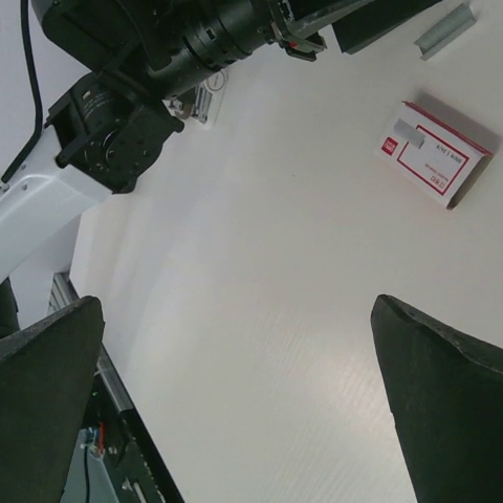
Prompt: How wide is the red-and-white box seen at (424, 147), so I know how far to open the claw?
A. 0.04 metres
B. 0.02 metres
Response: A. 0.04 metres

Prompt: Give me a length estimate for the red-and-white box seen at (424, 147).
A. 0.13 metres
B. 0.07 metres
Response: B. 0.07 metres

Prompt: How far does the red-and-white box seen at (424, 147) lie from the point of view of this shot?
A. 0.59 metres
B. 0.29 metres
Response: B. 0.29 metres

